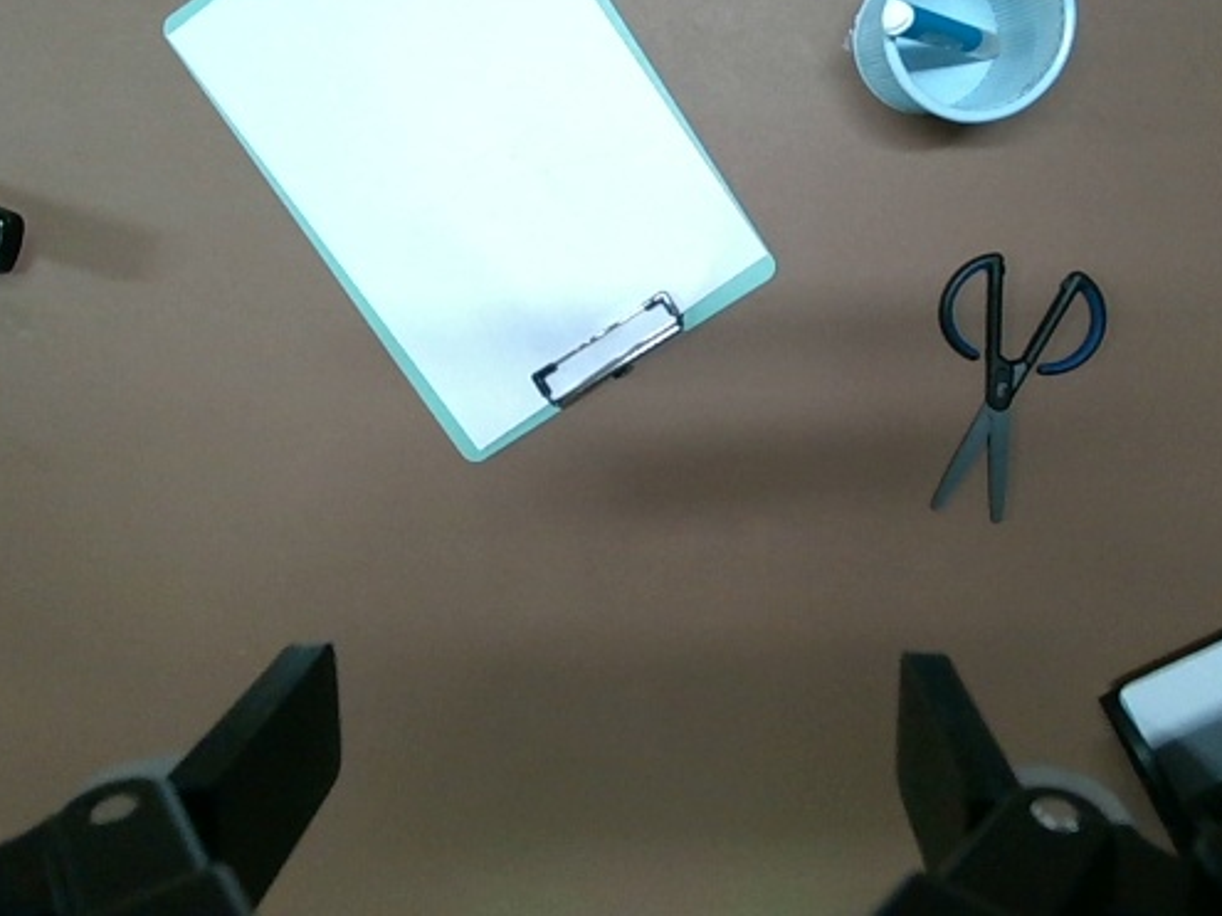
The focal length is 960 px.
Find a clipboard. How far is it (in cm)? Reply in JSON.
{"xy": [423, 65], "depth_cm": 54.0}
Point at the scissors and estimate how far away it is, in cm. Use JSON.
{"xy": [1005, 374], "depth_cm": 56.6}
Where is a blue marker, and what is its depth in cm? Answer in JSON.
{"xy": [907, 20], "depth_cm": 41.9}
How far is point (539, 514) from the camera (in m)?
0.59
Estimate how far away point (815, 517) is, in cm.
58.7
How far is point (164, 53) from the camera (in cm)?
54.1
